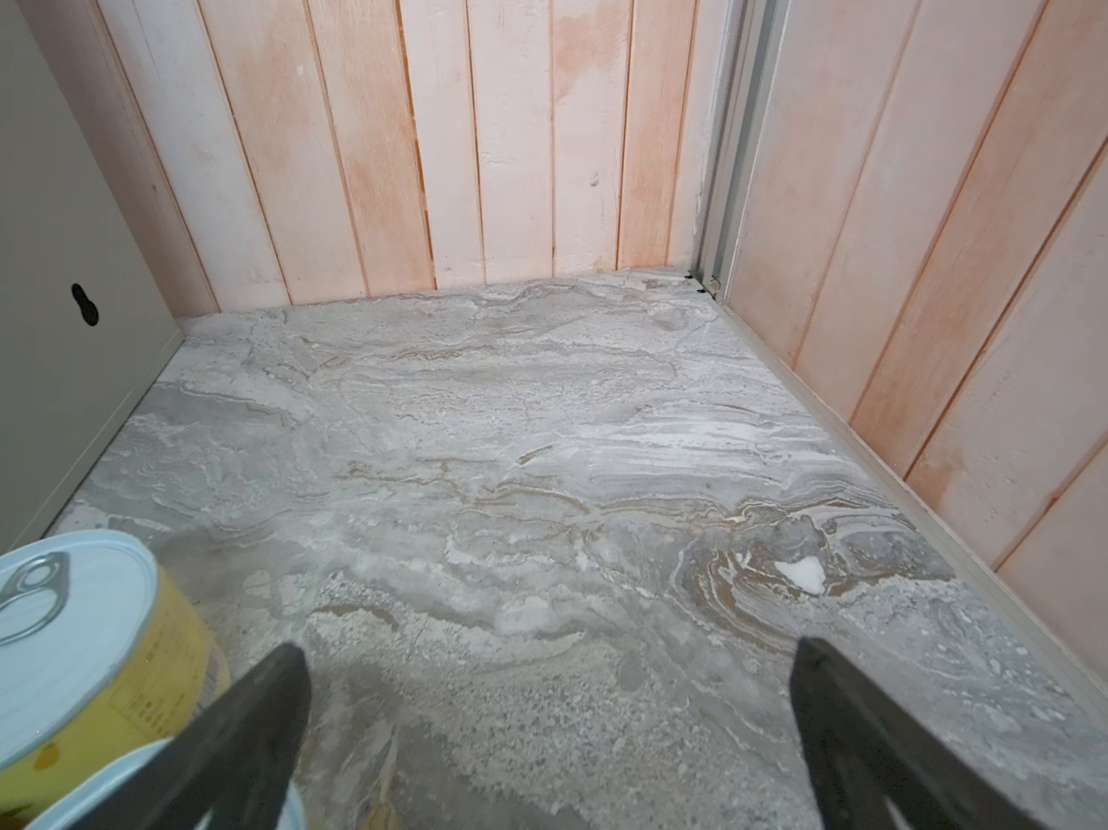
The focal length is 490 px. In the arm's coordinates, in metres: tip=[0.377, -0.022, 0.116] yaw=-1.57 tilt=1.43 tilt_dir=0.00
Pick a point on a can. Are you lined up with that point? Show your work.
Can: at (60, 661)
Spot straight below the gripper: below the image
Error right in the image ≈ -0.139 m
Error up in the image ≈ 0.027 m
Image right, in the arm's axes = (cos(yaw), sin(yaw)) = (cos(-1.57), sin(-1.57)) = (0.001, -1.000)
Image up, in the arm's axes = (-sin(yaw), cos(yaw)) = (1.000, 0.001)
Move = error right × image right + error up × image up = -0.139 × (0.001, -1.000) + 0.027 × (1.000, 0.001) = (0.027, 0.139) m
New position = tip + move = (0.377, -0.022) + (0.027, 0.139) = (0.404, 0.117) m
Length of the move = √(0.027² + 0.139²) = 0.142 m
Lined up (within 0.02 m)? 0.142 ≥ 0.02, so no
